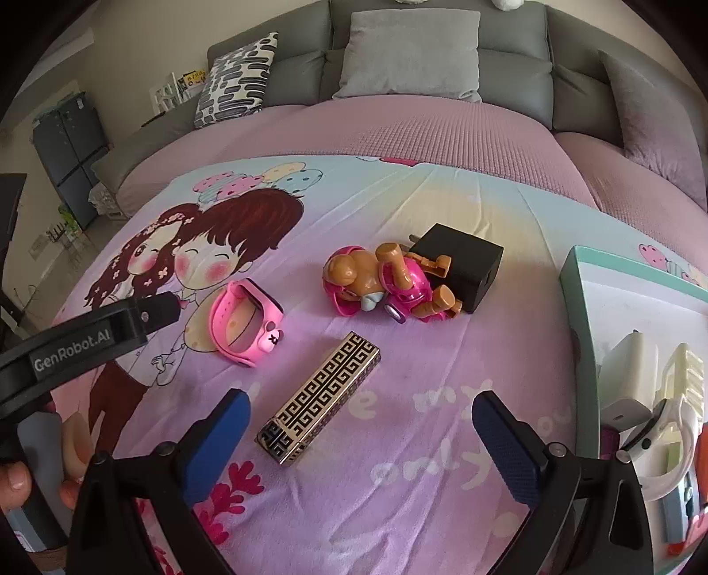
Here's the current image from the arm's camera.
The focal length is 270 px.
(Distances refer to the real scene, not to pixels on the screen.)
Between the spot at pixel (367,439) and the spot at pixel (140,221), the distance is 45 cm.
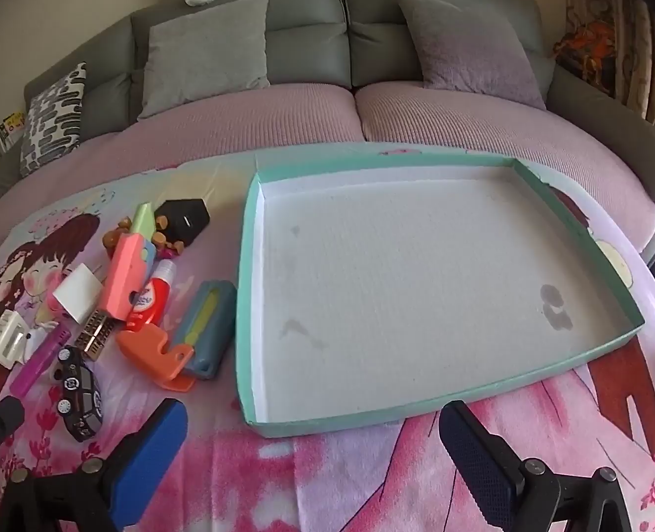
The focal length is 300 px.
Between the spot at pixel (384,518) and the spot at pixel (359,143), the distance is 41 cm.
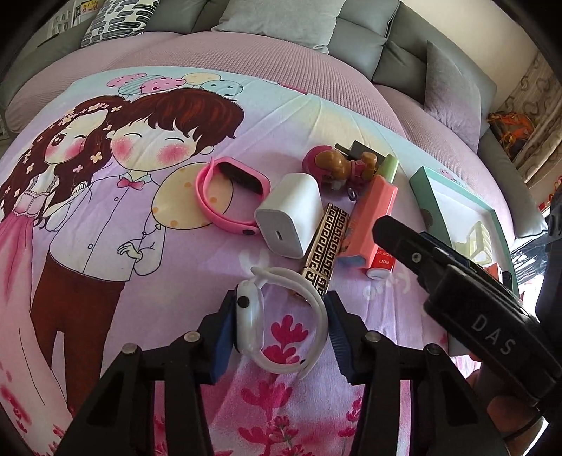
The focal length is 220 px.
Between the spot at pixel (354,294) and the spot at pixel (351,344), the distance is 8 cm.
